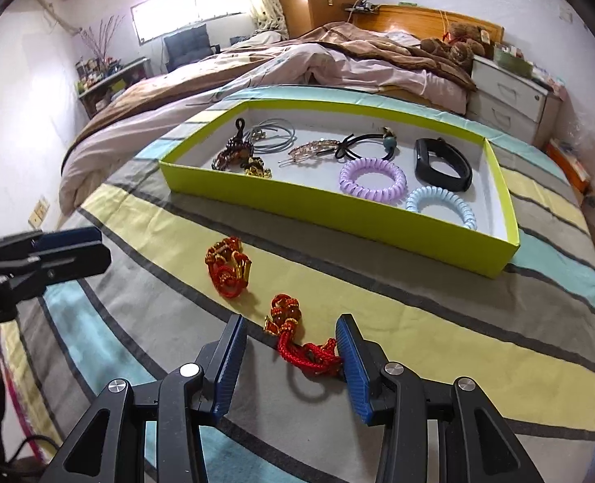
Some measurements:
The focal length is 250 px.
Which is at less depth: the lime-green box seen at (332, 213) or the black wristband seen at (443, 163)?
the lime-green box

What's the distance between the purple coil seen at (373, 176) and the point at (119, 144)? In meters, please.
around 0.673 m

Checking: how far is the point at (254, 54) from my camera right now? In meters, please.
around 1.176 m

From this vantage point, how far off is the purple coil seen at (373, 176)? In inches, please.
around 7.7 in

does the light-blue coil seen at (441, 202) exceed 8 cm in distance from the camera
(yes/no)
yes

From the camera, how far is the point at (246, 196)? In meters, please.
around 0.174 m

